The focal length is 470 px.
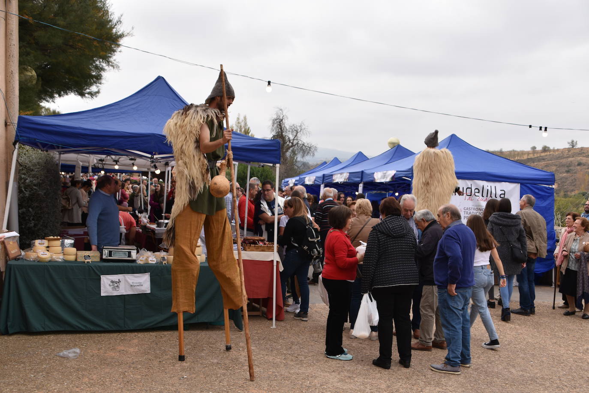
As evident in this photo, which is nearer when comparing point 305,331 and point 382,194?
point 305,331

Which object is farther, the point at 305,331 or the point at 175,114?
the point at 305,331

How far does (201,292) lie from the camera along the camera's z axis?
537 cm

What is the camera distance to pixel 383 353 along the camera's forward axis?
4285mm

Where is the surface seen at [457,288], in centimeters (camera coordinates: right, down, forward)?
(147, 84, 425)

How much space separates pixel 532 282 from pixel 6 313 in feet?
23.1

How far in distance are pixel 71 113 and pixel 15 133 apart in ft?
2.34

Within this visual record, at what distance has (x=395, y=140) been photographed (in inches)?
599

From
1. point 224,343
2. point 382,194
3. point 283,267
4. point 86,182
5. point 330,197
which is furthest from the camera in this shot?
point 382,194

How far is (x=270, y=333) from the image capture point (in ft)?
17.6

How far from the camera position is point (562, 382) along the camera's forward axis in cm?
429

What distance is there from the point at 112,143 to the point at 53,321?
1.98 m

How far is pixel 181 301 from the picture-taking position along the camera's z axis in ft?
13.2

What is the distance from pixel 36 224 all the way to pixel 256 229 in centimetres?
307

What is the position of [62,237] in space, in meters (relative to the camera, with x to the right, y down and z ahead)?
(-3.36, 0.59, 6.80)

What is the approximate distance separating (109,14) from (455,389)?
1071cm

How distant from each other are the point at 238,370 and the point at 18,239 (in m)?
3.30

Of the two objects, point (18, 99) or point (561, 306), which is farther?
point (561, 306)

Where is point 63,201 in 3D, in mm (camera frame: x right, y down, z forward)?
(-4123, 88, 8383)

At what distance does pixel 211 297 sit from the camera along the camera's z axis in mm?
5414

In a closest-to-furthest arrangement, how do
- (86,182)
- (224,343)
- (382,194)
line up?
(224,343) → (86,182) → (382,194)

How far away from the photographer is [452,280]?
4.13 metres

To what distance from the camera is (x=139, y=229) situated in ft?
26.3
